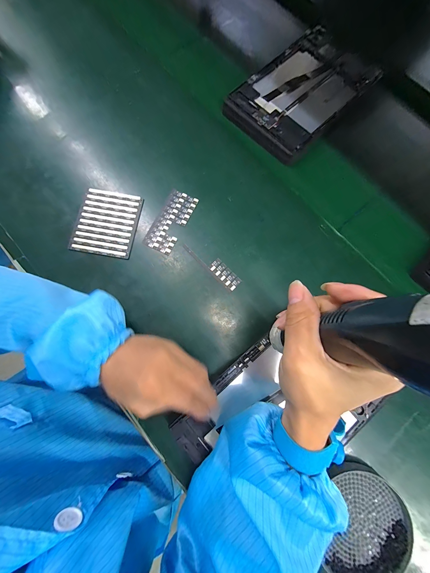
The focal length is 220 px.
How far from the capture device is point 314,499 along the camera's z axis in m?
0.147

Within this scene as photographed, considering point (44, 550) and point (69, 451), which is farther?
point (69, 451)

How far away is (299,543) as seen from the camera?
0.169 meters

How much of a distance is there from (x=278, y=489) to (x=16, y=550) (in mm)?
172

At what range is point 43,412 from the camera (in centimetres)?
23.6

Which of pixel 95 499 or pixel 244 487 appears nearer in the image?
pixel 244 487

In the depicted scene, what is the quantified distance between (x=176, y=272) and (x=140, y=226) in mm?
90

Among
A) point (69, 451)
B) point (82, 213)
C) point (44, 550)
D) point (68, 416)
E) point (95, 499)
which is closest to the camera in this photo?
point (44, 550)

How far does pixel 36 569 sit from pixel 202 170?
437 mm

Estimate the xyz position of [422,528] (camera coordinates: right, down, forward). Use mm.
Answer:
(248, 289, 263)

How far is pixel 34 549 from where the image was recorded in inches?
5.80

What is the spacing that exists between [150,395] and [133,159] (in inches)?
13.28

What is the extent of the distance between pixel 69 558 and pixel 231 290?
0.928 ft

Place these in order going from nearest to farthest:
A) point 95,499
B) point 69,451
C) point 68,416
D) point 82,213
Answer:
point 95,499 < point 69,451 < point 68,416 < point 82,213

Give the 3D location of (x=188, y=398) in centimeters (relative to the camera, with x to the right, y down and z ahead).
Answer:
(-2.5, 10.4, 20.3)

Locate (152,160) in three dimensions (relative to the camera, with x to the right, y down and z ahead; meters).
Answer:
(-0.096, -0.194, 0.339)

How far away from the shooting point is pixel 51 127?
36.5cm

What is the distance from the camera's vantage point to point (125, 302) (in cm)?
30.9

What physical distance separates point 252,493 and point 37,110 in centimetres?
59.9

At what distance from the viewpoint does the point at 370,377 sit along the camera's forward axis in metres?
0.133

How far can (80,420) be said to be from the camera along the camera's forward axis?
0.875ft

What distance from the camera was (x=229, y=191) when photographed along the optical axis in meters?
0.345

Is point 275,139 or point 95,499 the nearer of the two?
point 95,499
